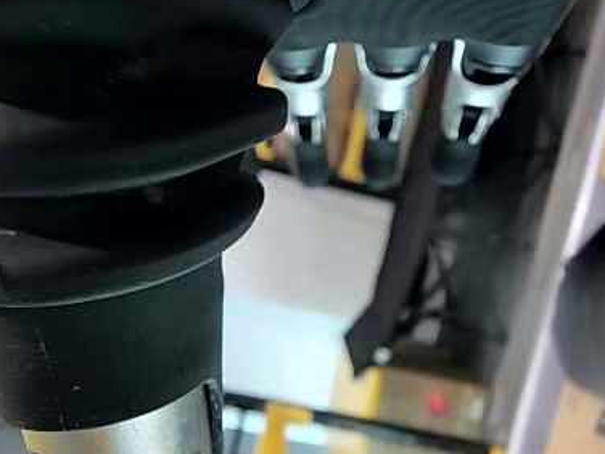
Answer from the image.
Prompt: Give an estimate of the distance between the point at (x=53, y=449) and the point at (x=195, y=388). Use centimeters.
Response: About 2.4 cm.

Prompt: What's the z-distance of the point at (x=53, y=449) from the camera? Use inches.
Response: 3.0 in, roughly.

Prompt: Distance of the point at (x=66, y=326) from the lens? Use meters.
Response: 0.067 m.

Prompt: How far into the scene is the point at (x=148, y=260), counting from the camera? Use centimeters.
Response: 6.2 cm.

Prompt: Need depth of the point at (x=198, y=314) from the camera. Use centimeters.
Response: It's roughly 7.7 cm from the lens.

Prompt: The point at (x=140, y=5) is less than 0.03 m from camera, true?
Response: No

